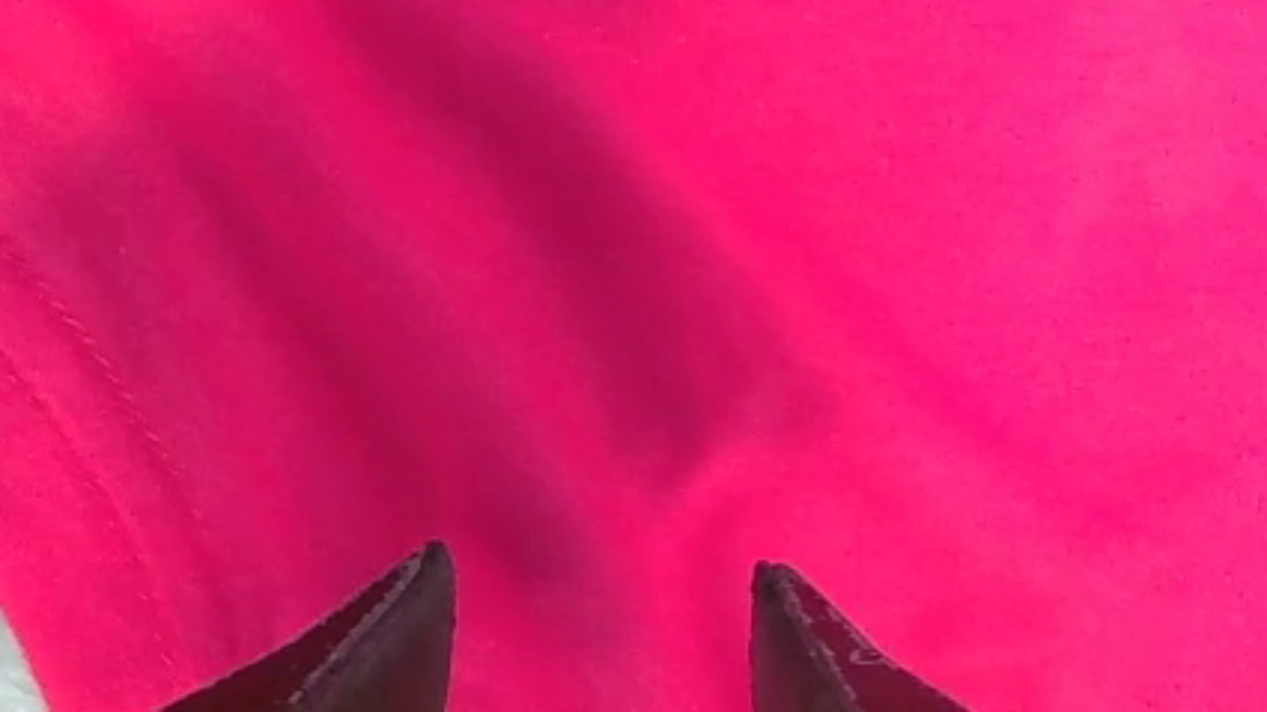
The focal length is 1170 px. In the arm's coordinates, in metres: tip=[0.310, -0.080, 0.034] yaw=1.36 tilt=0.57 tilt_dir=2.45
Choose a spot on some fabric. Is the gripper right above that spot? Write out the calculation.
Fabric: at (889, 171)
Spot straight below the gripper: (558, 506)
Error right in the picture: about 0.048 m
Error up in the picture: about 0.047 m
Picture right, in the arm's axes = (cos(yaw), sin(yaw)) = (cos(1.36), sin(1.36)) = (0.209, 0.978)
Picture up, in the arm's axes = (-sin(yaw), cos(yaw)) = (-0.978, 0.209)
Move = error right * picture right + error up * picture up = 0.048 * (0.209, 0.978) + 0.047 * (-0.978, 0.209) = (-0.036, 0.057) m
New position = tip + move = (0.310, -0.080) + (-0.036, 0.057) = (0.274, -0.023) m
Length of the move = sqrt((-0.036)^2 + 0.057^2) = 0.067 m
Lined up (within 0.02 m)? 0.067 >= 0.02, so no
